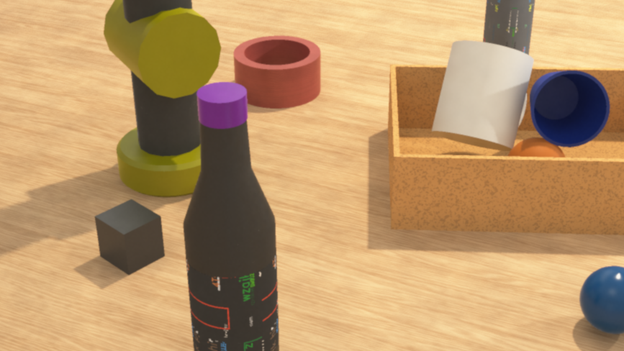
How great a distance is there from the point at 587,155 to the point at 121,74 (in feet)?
1.825

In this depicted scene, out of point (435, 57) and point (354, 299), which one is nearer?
point (354, 299)

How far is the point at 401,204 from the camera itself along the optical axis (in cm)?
85.3

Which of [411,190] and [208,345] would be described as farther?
[411,190]

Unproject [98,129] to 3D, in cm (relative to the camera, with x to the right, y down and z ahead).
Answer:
(-23.2, -5.0, 104.1)

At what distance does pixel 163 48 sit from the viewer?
84.4 centimetres

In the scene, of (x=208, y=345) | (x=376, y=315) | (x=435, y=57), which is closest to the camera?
(x=208, y=345)

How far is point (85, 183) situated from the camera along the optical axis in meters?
0.940

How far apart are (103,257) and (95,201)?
9.7 cm

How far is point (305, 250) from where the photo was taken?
2.749 feet

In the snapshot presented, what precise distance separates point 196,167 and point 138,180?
57 millimetres

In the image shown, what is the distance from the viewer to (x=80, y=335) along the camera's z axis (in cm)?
74.0

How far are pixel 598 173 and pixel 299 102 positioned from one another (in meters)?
0.378

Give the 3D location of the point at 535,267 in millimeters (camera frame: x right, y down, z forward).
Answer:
(190, 78, 815)

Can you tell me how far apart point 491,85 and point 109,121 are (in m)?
0.426

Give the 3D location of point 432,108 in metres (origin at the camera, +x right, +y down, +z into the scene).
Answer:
(0.128, -0.072, 1.019)

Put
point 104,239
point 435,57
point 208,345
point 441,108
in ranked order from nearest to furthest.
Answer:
point 208,345 → point 104,239 → point 441,108 → point 435,57

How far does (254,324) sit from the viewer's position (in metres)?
0.634

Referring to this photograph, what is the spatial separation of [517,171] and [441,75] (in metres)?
0.202

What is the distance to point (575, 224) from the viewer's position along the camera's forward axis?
853mm

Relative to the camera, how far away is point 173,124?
899mm

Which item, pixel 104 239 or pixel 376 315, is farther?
pixel 104 239

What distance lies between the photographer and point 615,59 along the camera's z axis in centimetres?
119.9
